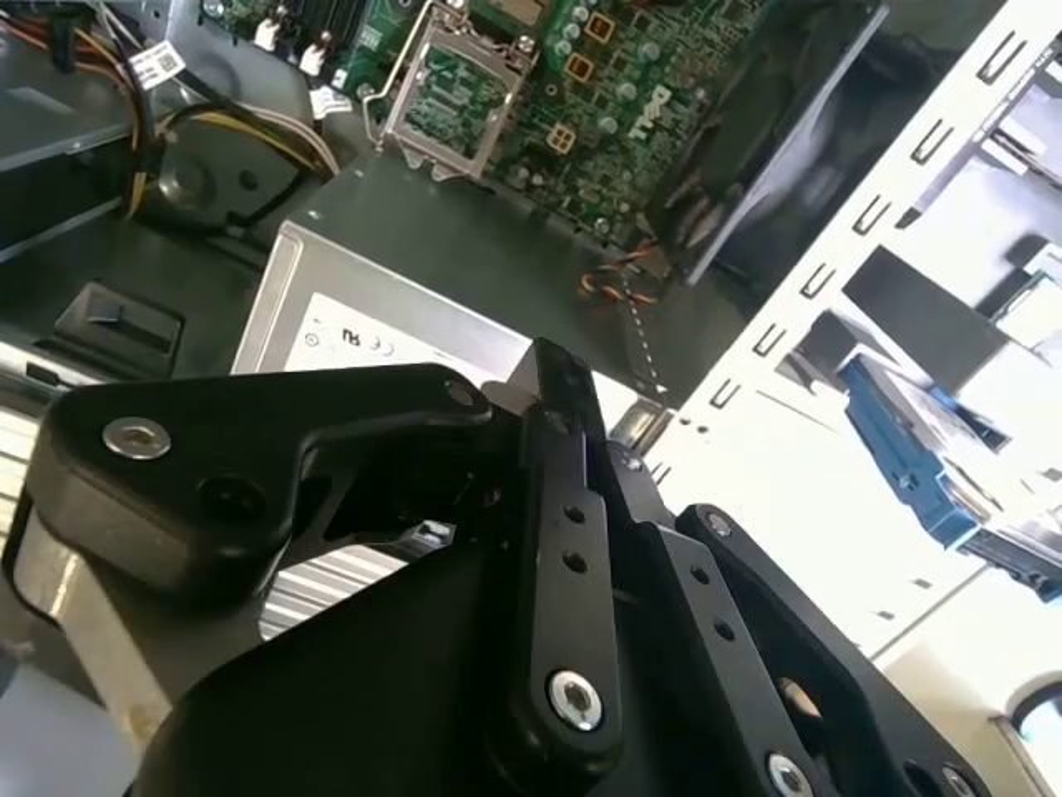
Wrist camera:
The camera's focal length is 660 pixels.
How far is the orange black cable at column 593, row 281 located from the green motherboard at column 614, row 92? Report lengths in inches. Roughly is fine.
Estimated: 4 in.
